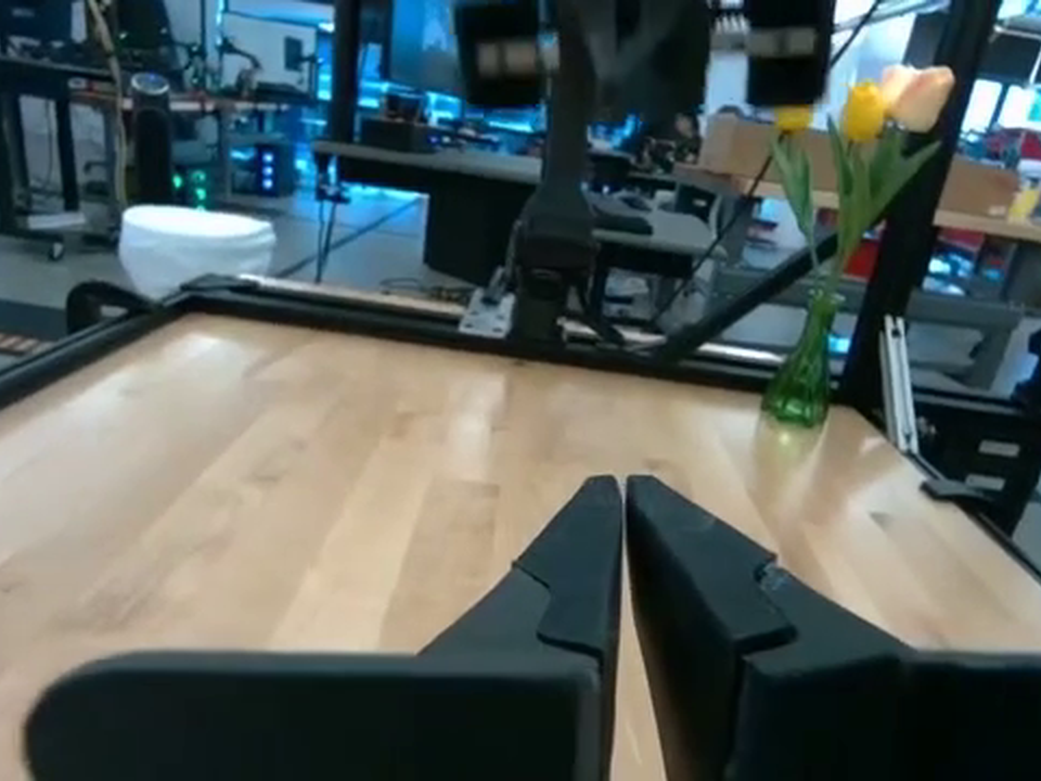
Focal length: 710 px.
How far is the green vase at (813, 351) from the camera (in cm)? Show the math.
Physical span ≈ 13.0 cm
Opposite edges: (790, 422), (832, 296)
Span in pixels = sqrt((832 - 790)^2 + (422 - 296)^2) = 133 px
Distance = focal length * physical span / span in pixels = 710 * 13.0 / 133 = 69.4 cm
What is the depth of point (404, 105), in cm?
134.3
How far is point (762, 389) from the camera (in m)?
0.781
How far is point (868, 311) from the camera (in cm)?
76.1
